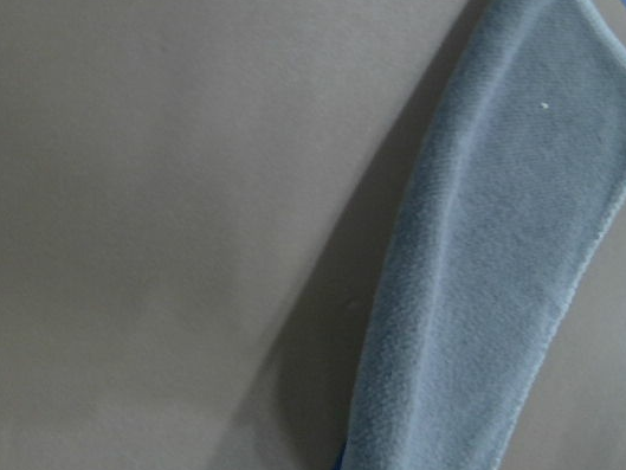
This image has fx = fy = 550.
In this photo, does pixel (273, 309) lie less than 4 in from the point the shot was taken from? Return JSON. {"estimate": false}
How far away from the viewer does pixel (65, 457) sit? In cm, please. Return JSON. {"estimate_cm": 16.7}
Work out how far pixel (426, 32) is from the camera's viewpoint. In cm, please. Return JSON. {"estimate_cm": 21.9}
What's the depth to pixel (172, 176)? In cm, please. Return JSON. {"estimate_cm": 17.6}
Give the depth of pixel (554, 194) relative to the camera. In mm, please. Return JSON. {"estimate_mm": 254}
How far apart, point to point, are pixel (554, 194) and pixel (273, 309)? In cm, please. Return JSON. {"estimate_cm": 14.7}
